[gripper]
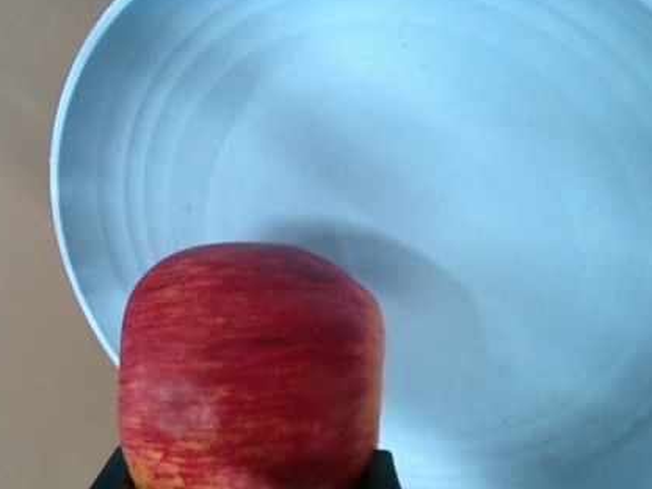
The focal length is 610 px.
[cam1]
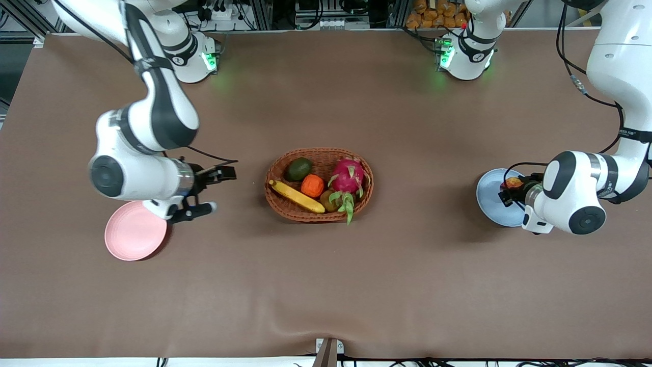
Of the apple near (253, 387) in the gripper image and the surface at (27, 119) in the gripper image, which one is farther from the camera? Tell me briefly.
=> The surface at (27, 119) in the gripper image, by depth.
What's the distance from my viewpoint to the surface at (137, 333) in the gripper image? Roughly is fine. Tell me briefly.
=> 14 cm or so.
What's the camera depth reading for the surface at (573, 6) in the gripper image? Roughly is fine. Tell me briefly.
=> I'd estimate 13 cm.
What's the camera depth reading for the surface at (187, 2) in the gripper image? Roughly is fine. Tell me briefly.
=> Its depth is about 15 cm.
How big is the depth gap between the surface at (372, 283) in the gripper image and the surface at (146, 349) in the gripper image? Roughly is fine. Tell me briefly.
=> Approximately 5 cm.
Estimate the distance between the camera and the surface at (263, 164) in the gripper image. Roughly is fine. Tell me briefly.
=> The depth is 18 cm.
